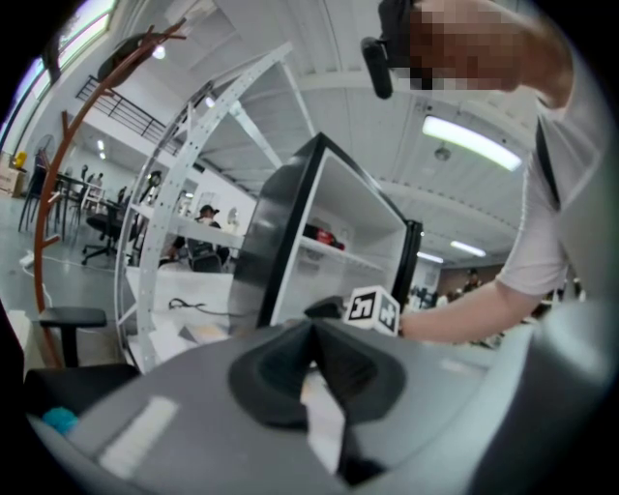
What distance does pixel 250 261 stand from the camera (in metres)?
0.30

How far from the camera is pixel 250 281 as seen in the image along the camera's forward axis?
270 mm

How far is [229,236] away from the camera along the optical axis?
0.51m

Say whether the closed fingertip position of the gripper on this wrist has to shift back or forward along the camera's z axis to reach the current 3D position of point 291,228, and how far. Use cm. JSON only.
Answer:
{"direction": "forward", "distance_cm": 9.6}

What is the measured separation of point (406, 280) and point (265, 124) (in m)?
1.24

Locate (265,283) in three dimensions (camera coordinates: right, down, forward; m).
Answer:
(-0.065, 0.054, 0.203)

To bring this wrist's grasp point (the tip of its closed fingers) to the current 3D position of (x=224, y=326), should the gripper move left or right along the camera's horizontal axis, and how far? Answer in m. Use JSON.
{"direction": "left", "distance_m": 0.256}

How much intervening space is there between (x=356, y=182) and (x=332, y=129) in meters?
2.09

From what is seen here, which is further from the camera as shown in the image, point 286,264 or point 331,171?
point 331,171

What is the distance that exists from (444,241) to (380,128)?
3897mm

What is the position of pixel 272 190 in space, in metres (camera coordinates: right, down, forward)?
(-0.092, -0.134, 0.333)

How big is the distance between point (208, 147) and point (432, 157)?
2.52 metres

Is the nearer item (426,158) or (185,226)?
(185,226)

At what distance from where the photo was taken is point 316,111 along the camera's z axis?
4.866 ft

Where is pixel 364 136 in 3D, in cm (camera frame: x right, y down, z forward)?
(74.2, -152.2, 167.1)

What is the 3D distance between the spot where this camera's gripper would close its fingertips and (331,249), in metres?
0.20

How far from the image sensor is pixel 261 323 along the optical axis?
19.5 centimetres

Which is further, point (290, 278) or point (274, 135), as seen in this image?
point (274, 135)

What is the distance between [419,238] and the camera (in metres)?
0.41

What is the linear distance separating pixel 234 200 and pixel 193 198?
1286 mm

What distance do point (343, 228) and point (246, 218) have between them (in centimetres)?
377.1

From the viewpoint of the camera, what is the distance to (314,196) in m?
0.41

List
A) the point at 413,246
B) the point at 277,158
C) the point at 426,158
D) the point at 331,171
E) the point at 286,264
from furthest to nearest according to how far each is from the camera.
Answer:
the point at 426,158 → the point at 277,158 → the point at 413,246 → the point at 331,171 → the point at 286,264

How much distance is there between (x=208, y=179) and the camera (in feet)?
11.47

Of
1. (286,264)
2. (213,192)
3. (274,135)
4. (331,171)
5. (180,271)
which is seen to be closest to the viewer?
(286,264)

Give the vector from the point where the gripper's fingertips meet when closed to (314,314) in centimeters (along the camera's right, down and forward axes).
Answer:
(0.2, 10.9, 21.7)

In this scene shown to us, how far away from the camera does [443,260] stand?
374.8cm
